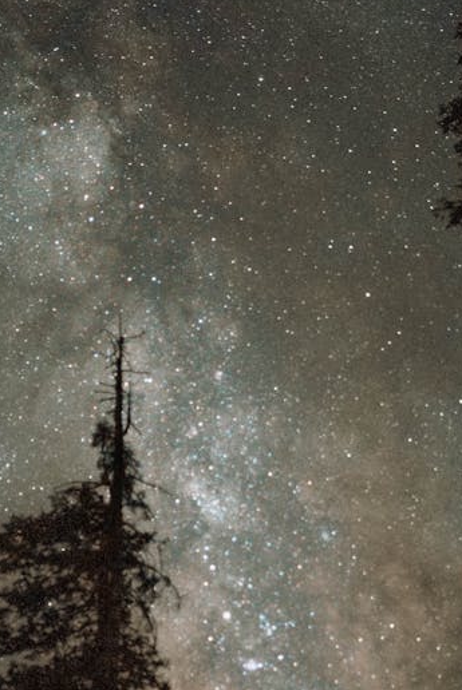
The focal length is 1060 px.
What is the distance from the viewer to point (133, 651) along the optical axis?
14479mm

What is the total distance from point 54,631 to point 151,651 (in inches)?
56.4

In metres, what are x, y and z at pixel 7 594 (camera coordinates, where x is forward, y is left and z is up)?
(15.33, 3.29, -3.67)

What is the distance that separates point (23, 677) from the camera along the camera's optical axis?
14.2 meters

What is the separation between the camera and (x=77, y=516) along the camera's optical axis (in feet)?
51.8

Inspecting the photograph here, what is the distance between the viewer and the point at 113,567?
15.0 metres

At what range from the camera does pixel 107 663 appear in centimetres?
1389

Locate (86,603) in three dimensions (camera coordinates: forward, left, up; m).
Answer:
(14.94, 2.08, -3.72)

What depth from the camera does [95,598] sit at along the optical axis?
14955mm

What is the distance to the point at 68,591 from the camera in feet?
49.6

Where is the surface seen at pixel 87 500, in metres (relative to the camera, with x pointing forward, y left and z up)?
(15.99, 2.18, -2.37)

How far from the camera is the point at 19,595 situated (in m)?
15.2

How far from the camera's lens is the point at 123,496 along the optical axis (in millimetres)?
16208
